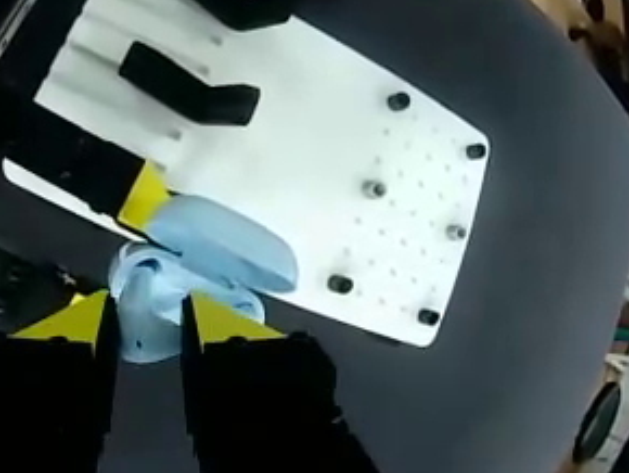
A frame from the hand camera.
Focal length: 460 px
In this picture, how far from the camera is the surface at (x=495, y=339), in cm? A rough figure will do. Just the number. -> 37
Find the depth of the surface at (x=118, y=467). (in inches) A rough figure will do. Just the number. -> 9
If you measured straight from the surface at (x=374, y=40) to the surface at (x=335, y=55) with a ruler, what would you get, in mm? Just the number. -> 39
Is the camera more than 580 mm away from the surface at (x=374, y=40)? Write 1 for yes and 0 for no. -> 0
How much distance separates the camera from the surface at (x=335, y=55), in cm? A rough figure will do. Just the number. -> 27
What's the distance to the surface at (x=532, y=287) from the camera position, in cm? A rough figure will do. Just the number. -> 39
